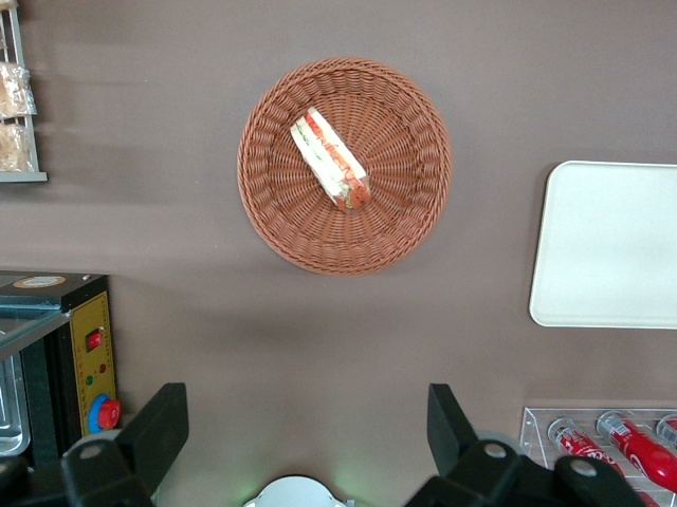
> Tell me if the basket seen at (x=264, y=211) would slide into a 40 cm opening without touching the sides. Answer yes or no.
yes
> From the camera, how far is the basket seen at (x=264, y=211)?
around 23.2 in
